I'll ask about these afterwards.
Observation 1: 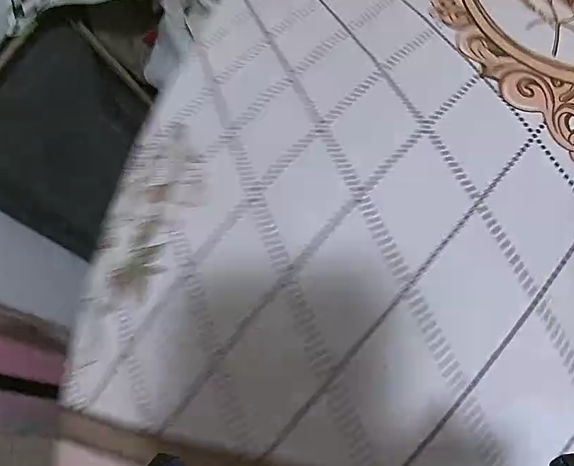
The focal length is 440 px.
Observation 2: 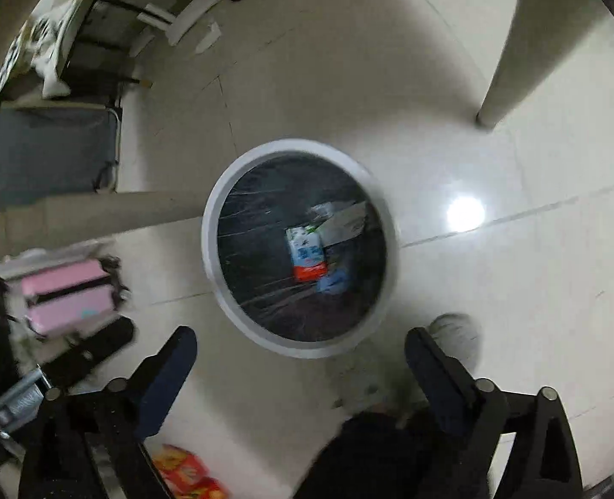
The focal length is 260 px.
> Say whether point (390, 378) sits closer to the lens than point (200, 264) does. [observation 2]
Yes.
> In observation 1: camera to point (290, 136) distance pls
300 mm.
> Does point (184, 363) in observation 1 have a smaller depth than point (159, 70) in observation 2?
Yes.
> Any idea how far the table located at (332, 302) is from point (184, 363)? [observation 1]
97 mm.
